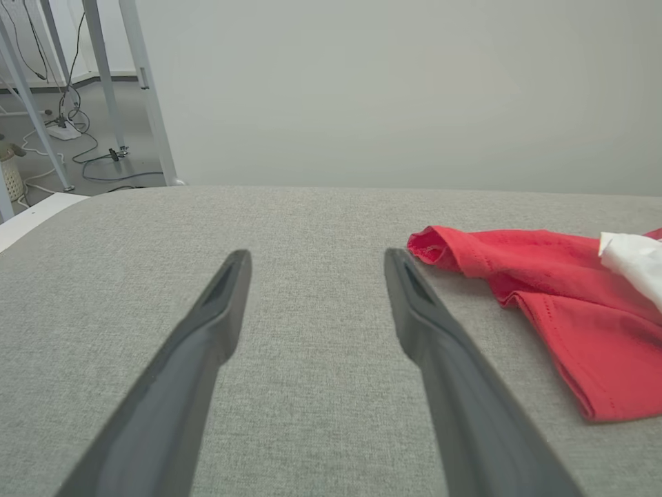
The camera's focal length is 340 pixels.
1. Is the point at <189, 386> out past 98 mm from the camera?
no
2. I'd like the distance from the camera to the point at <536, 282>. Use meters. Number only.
0.23
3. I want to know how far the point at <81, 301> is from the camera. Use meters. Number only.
0.24
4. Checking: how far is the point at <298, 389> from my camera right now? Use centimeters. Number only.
19
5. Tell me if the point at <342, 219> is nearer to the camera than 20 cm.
no
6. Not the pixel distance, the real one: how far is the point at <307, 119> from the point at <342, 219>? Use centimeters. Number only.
32
